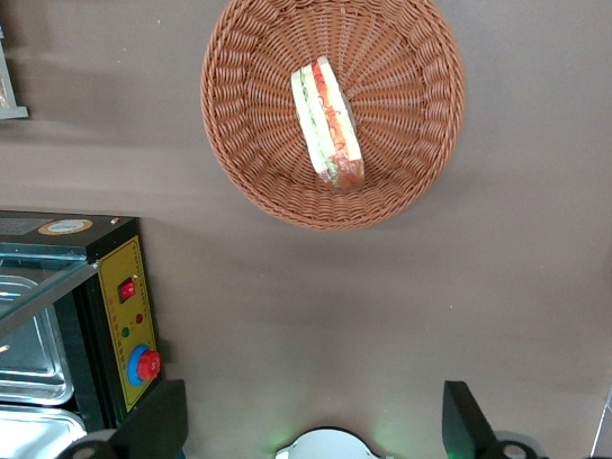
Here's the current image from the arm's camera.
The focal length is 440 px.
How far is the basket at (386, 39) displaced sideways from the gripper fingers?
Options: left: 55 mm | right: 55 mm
right: 55 mm
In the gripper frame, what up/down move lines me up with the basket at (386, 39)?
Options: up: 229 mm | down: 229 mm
up: 229 mm
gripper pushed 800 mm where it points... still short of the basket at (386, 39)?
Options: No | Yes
No
